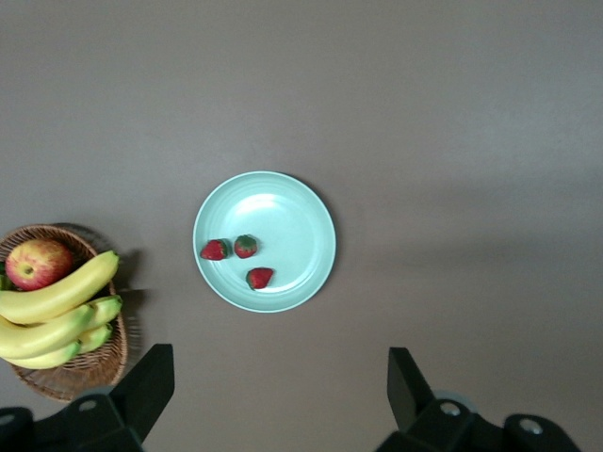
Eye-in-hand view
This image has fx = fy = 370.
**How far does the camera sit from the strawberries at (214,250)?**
0.504 m

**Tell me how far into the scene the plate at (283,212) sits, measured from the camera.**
0.517 m

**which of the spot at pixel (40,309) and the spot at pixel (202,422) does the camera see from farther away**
The spot at pixel (202,422)

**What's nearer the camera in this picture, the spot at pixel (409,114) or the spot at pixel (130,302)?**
The spot at pixel (409,114)

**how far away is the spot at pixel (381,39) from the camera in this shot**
0.474 m

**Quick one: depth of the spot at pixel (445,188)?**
0.494 m

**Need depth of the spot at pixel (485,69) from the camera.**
0.468 m

